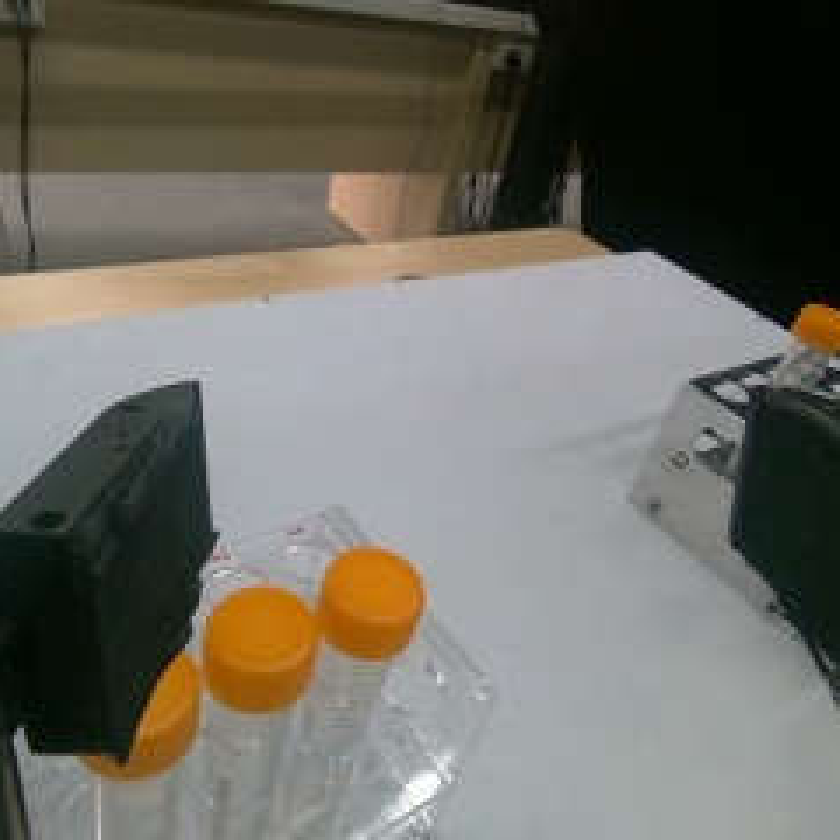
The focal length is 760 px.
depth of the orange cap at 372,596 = 148 millimetres.
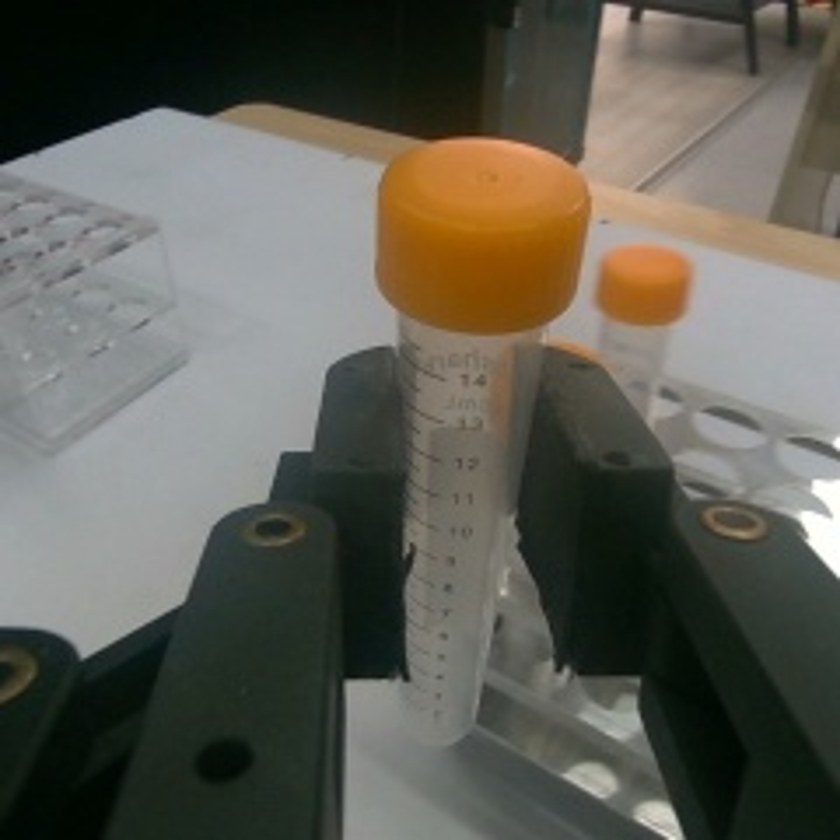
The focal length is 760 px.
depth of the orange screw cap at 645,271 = 170 millimetres.
